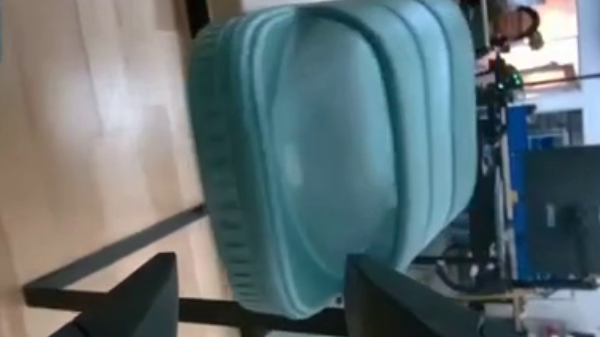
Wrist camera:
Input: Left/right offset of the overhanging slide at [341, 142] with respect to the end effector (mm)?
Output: Roughly 20mm right for the overhanging slide at [341, 142].
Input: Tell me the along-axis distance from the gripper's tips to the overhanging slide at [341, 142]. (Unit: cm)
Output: I'd say 3.8cm.
